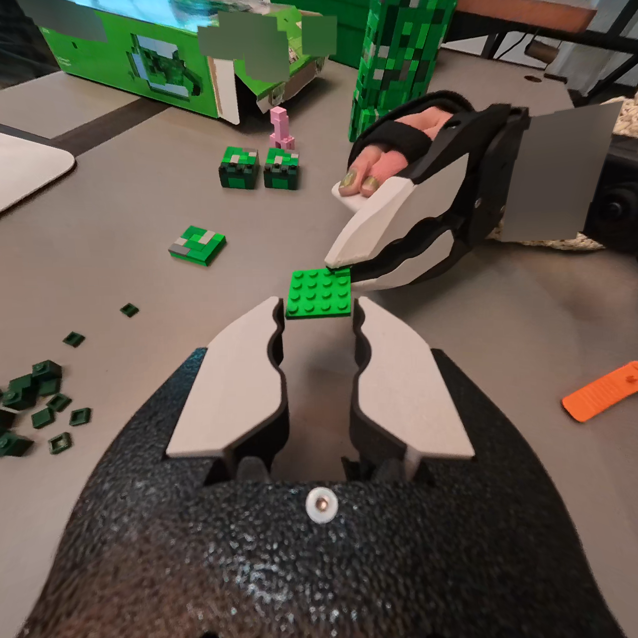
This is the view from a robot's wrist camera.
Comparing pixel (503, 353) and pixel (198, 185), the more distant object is pixel (198, 185).
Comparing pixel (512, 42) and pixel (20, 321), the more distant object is pixel (512, 42).
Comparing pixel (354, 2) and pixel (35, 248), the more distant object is pixel (354, 2).
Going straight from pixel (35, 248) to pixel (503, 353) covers 36 centimeters.
